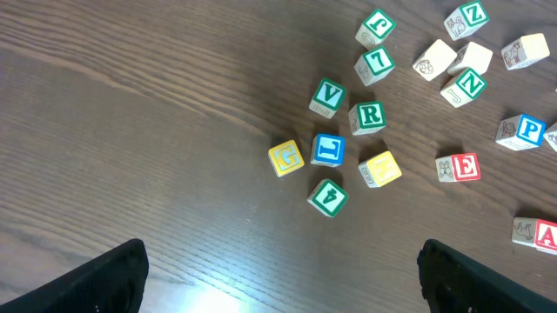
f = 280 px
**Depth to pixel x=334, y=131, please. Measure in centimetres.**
Around 34.1cm.

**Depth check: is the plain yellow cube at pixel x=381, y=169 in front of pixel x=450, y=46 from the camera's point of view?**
yes

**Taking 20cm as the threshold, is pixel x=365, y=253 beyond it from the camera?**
yes

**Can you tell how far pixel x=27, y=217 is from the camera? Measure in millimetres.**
It's about 310mm away.

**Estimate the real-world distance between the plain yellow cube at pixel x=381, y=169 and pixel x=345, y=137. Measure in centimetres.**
Around 5.9cm, point to point.

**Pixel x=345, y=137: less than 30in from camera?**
yes

